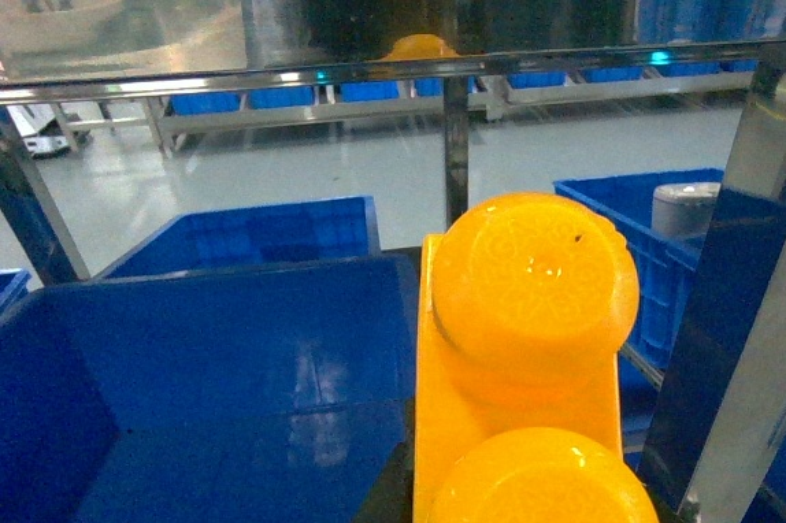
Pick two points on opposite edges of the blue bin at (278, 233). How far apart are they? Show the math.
Real span ≈ 32.5 cm
Edge pixels: (134, 248), (376, 224)
Apparent span = √((376 - 134)² + (248 - 224)²) = 243 px
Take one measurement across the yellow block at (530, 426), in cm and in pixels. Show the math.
Real span ≈ 2.8 cm
Edge pixels: (417, 423), (620, 429)
Apparent span = √((620 - 417)² + (429 - 423)²) = 203 px
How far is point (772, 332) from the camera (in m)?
0.19
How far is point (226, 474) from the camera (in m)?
0.53
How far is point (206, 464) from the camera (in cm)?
53.8
